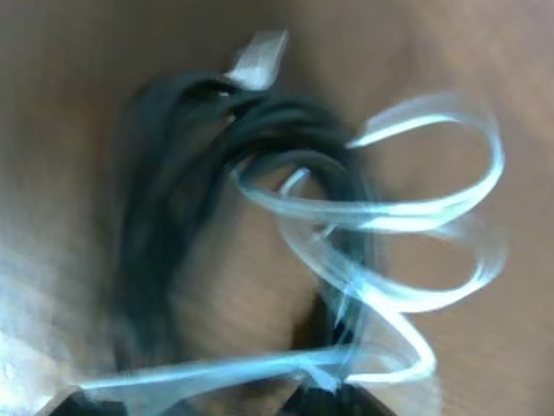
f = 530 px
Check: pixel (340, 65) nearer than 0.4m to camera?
Yes.
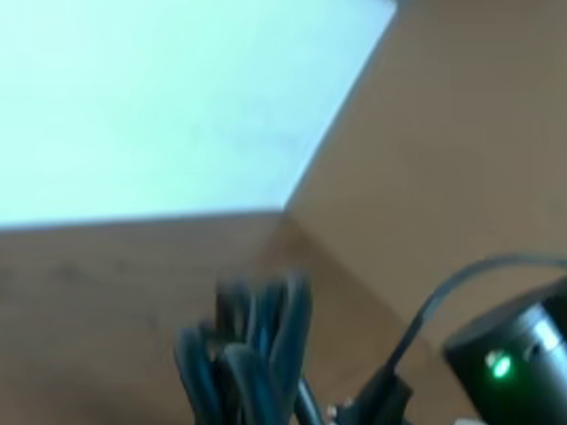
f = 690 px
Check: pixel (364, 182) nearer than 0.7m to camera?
No.
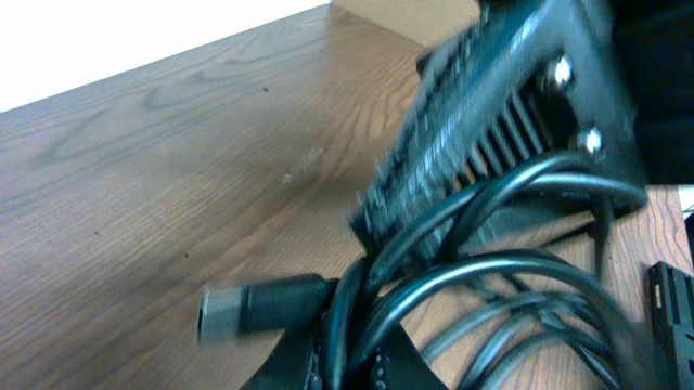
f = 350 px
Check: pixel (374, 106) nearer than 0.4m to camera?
No.
